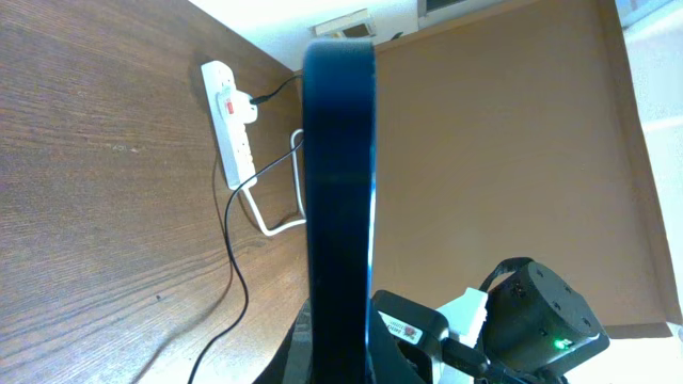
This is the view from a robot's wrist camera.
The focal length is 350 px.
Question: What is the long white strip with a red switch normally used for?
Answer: Powering several electrical devices

Question: Can you tell how far the point at (x=340, y=192) is from the camera?
Answer: Approximately 5.6 centimetres.

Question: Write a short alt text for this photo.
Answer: A tall dark object stands upright in front of a wooden surface with cables, with black equipment showing a green light at the lower right.

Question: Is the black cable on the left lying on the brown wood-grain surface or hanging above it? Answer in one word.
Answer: On

Question: Which of the two, the spot at pixel (x=254, y=79) or the spot at pixel (x=129, y=349), is further from the camera?
Answer: It's the spot at pixel (x=254, y=79).

Question: camera-to-spot at pixel (x=664, y=305) minus camera-to-spot at pixel (x=79, y=66)?
Answer: That's about 45.1 centimetres.

Question: depth of the spot at pixel (x=562, y=78)
Answer: Somewhere near 81.8 centimetres.

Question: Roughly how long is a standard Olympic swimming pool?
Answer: 50 metres

